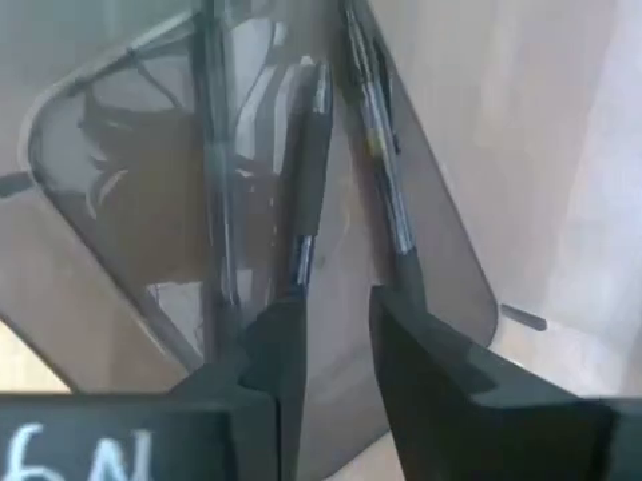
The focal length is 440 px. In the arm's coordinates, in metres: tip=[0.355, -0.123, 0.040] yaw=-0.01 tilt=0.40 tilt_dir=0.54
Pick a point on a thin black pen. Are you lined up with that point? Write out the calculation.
Thin black pen: pixel (306, 201)
Where the gripper would land: (267, 271)
Gap right in the image: about 0.015 m
Gap up in the image: about 0.025 m
Image right, in the arm's axes = (cos(yaw), sin(yaw)) = (cos(-0.01), sin(-0.01)) = (1.000, -0.010)
Image up, in the arm's axes = (-sin(yaw), cos(yaw)) = (0.010, 1.000)
Move = gap right * image right + gap up * image up = 0.015 * (1.000, -0.010) + 0.025 * (0.010, 1.000) = (0.015, 0.025) m
Target = tip + move = (0.355, -0.123) + (0.015, 0.025) = (0.370, -0.098) m
Length of the move = sqrt(0.015^2 + 0.025^2) = 0.029 m
Lined up (within 0.02 m)? 0.029 >= 0.02, so no
